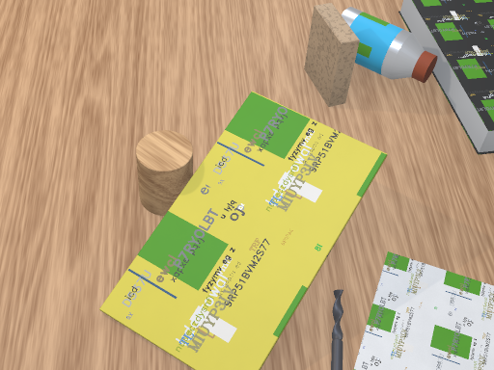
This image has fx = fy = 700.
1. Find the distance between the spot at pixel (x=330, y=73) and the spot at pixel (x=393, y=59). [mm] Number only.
72
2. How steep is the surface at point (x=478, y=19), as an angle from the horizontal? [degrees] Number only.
0
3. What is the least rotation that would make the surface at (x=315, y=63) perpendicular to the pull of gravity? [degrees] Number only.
90
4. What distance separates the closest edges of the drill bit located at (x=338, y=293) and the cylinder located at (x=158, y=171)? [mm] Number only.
146
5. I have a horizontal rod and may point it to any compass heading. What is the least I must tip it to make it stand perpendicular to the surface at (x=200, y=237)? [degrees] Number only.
72
